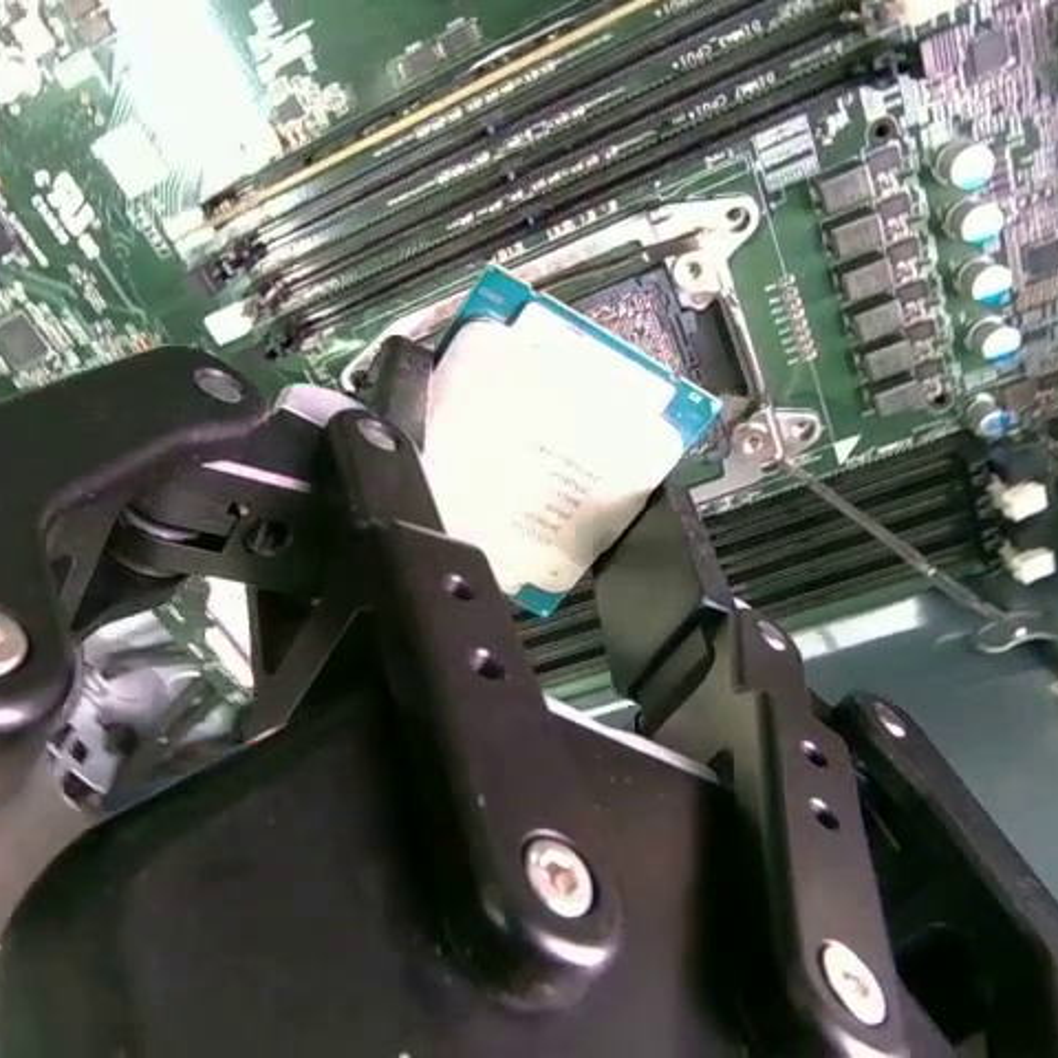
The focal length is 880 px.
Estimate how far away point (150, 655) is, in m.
0.293
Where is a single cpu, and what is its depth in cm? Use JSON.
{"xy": [560, 452], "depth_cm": 15.1}
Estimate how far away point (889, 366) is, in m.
0.199
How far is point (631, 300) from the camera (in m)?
0.198
